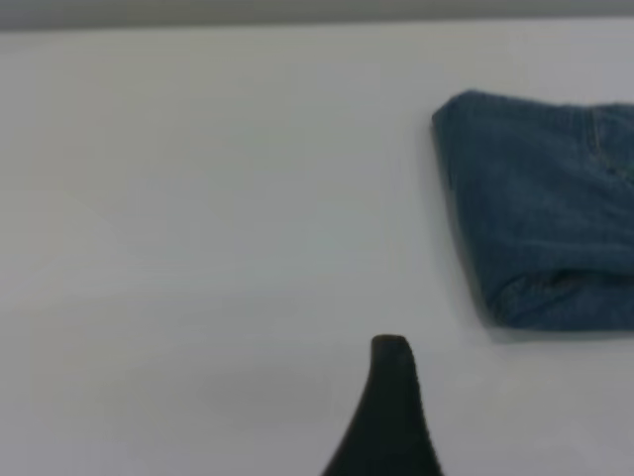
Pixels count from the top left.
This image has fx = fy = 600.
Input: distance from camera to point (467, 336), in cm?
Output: around 48.2 cm
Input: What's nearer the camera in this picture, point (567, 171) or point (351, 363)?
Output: point (351, 363)
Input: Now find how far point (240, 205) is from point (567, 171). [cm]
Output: around 29.4 cm
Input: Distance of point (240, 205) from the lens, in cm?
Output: around 54.3 cm
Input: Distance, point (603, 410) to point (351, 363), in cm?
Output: around 18.9 cm
